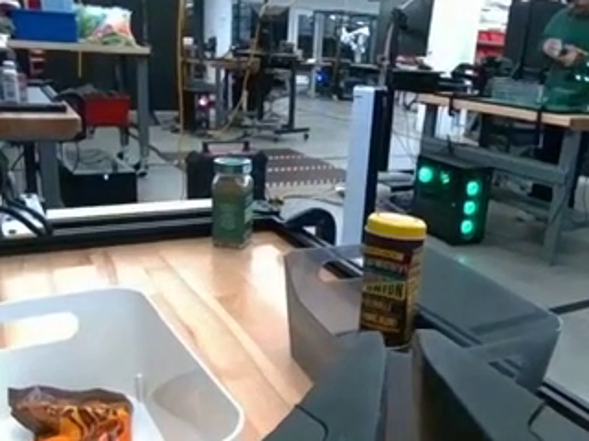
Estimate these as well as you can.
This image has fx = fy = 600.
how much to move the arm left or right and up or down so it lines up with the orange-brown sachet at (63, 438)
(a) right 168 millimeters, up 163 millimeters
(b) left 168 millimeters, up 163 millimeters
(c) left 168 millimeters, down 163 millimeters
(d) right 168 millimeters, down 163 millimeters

c

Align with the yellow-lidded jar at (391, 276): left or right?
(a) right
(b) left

a

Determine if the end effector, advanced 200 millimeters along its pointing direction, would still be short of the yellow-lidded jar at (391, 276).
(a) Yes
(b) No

a

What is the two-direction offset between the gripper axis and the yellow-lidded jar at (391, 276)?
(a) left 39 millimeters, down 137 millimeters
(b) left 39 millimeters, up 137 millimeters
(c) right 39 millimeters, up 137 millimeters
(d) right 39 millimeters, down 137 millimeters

d

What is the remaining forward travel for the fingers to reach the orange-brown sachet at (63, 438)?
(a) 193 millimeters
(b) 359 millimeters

a

